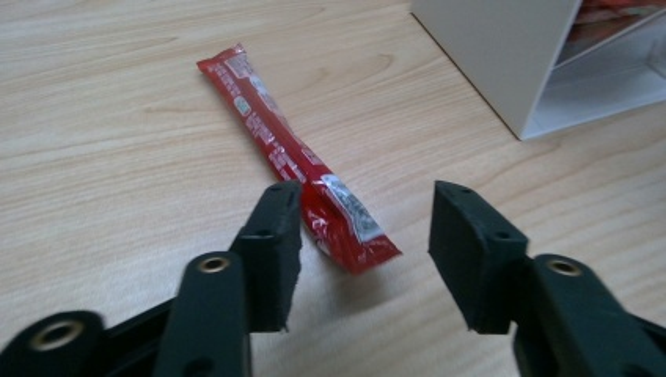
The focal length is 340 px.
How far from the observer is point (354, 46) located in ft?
0.692

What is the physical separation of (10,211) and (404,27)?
230 millimetres

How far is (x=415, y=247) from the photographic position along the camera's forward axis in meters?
0.139

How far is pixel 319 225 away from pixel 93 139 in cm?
11.7

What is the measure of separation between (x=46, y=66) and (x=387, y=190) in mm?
195

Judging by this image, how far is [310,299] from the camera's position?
124mm

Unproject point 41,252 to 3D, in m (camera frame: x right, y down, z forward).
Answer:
(-0.110, 0.024, 0.128)

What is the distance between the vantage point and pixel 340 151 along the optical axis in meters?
0.164

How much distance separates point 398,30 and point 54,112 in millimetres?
200

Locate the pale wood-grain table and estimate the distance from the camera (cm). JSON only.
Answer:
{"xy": [101, 134], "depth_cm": 16.1}

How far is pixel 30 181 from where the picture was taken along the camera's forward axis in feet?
0.474

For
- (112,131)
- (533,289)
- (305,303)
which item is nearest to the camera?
(533,289)

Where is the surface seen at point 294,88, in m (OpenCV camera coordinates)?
(-0.021, -0.055, 0.186)

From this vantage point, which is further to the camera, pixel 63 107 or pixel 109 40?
pixel 109 40

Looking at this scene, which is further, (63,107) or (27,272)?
(63,107)

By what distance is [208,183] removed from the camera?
0.491 feet

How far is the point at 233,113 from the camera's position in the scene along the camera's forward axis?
0.173m

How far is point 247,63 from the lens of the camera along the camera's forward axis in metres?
0.177
